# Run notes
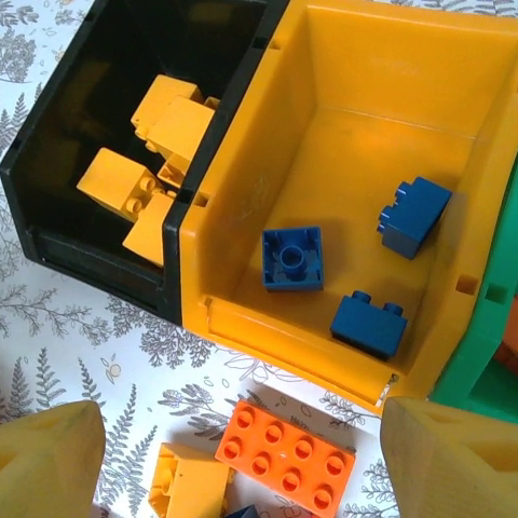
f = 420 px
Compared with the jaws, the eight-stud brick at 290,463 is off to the right.
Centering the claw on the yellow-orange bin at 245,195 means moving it zero centimetres right and one centimetre up.
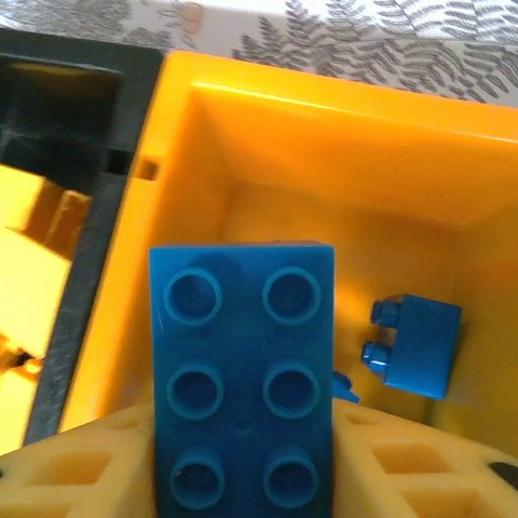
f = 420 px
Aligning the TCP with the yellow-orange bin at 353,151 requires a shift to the right.
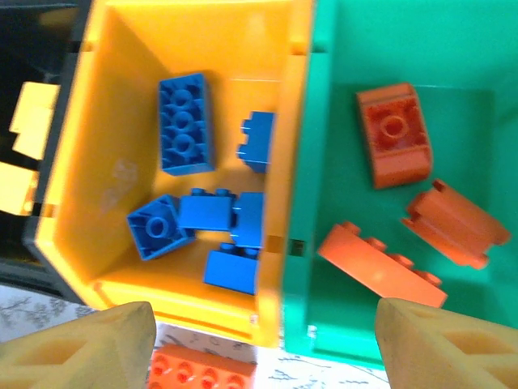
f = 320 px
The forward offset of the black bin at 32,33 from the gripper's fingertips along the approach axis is sixteen centimetres.
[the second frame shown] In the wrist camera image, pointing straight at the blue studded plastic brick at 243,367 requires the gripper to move up.
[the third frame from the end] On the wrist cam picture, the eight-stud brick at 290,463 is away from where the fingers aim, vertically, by eleven centimetres down.
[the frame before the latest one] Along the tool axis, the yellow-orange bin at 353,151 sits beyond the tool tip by six centimetres.
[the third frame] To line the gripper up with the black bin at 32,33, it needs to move fifteen centimetres left.
